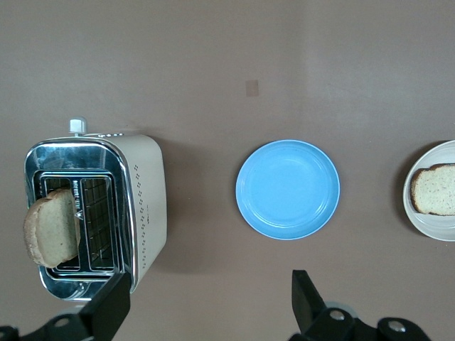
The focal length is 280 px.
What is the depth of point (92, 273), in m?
0.406
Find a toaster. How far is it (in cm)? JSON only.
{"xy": [112, 172], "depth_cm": 37.4}
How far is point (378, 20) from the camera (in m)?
0.488
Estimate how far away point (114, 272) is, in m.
0.405
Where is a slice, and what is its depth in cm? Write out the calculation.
Position in the image: (51, 224)
Opposite edges: (45, 197), (57, 264)
Apparent span = √((57 − 45)² + (264 − 197)²) = 68 px
Physical span ≈ 9.6 cm
Distance from the camera = focal length × physical span / apparent span = 280 × 9.6 / 68 = 39.5 cm
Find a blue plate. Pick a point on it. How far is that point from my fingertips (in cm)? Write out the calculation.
Where the fingertips would meet: pixel (212, 277), depth ≈ 16.4 cm
Blue plate: pixel (288, 181), depth ≈ 54.3 cm
Forward = object depth − fingertip depth = 54.3 − 16.4 = 37.9 cm
Right of the fingertips ≈ 12.5 cm
Down from the fingertips ≈ -4.7 cm
Total distance = √(forward² + right² + down²) = √(37.9² + 12.5² + (-4.7)²) = 40.2 cm
